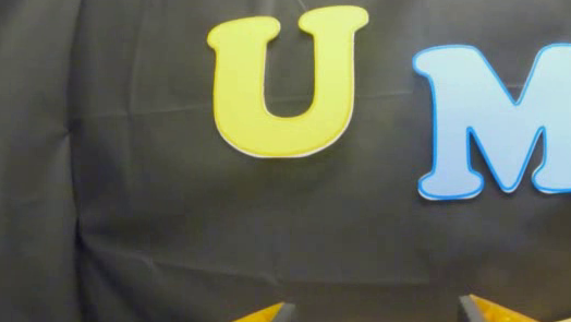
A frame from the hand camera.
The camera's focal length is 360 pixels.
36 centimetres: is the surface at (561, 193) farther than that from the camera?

yes

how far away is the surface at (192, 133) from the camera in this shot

75.9 centimetres

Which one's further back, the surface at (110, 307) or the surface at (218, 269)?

the surface at (110, 307)

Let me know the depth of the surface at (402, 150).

61.9 centimetres

